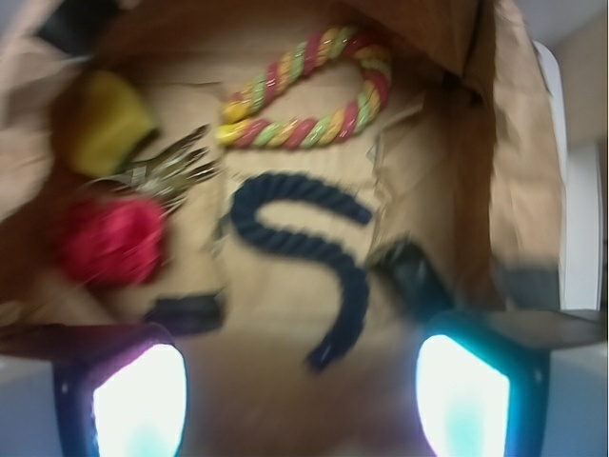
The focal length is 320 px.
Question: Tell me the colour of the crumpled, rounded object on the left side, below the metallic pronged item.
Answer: The crumpled, rounded object is red.

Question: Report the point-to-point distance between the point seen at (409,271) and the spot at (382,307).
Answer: 46 mm.

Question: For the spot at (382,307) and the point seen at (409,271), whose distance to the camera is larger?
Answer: The spot at (382,307).

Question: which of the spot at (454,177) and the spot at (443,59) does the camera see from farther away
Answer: The spot at (454,177).

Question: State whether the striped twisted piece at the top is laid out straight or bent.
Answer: bent into a loop

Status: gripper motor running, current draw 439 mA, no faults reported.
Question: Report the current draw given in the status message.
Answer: 439 mA

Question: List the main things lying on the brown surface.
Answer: two twisted ropes, a red crumpled object, a yellow object, a gold pronged object, dark objects

